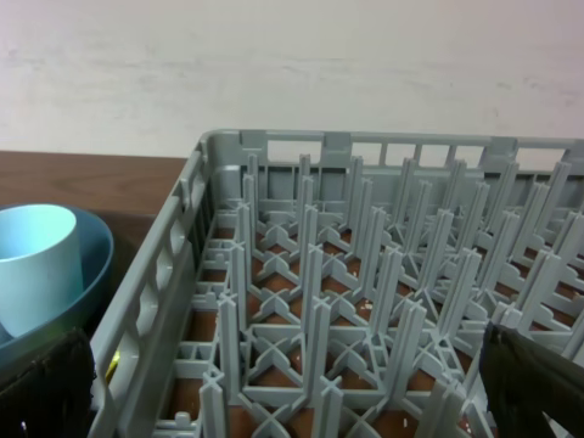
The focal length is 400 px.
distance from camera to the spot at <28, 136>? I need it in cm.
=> About 59.7cm from the camera.
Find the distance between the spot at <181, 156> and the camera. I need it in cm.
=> Depth: 60.3cm.
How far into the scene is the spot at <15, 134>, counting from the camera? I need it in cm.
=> The depth is 59.6cm.
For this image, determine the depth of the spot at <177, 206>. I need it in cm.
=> That's 29.0cm.
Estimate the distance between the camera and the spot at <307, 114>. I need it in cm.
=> Its depth is about 56.3cm.
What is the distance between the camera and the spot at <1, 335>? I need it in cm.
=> Estimated at 29.1cm.
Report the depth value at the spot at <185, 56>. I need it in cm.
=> About 53.0cm from the camera.
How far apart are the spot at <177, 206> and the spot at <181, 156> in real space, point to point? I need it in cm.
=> Roughly 33.5cm in a straight line.
